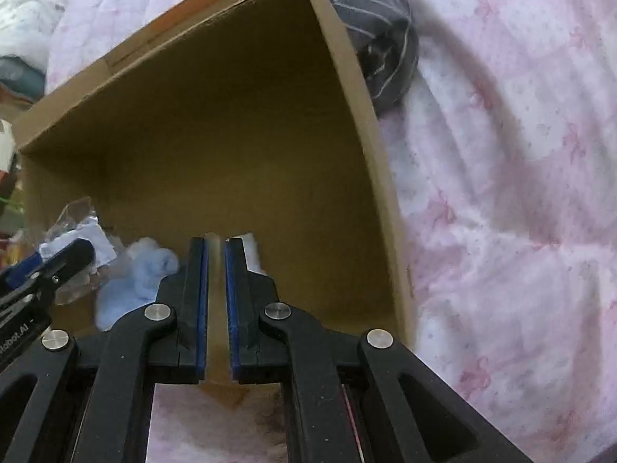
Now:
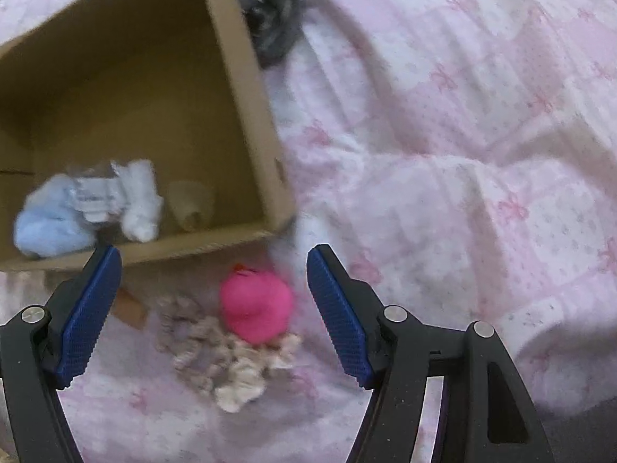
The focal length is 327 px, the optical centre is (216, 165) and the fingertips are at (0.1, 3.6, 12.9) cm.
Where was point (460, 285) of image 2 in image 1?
[558, 390]
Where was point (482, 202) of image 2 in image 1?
[598, 309]
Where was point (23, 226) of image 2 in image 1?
[104, 305]
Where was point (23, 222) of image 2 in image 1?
[103, 300]
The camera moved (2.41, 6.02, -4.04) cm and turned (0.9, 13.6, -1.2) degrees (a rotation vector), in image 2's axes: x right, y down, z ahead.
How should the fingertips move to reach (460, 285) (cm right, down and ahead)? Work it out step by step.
Same point in image 1: (558, 390)
Lens distortion: too large to triangulate
Estimated depth ≈ 14.6 cm
Right of the camera ≈ 14.7 cm
Down from the camera ≈ 7.2 cm
Offset = (right, down, depth) − fingertips = (14.7, 7.2, 14.6) − (0.1, 3.6, 12.9) = (14.6, 3.6, 1.7) cm
If I closed now, would that point be between the fingertips? no
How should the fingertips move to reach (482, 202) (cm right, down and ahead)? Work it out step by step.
Same point in image 1: (598, 309)
Lens distortion: too large to triangulate
Estimated depth ≈ 15.0 cm
Right of the camera ≈ 16.3 cm
Down from the camera ≈ 2.3 cm
Offset = (right, down, depth) − fingertips = (16.3, 2.3, 15.0) − (0.1, 3.6, 12.9) = (16.2, -1.3, 2.1) cm
If I closed now, would that point be between the fingertips? no
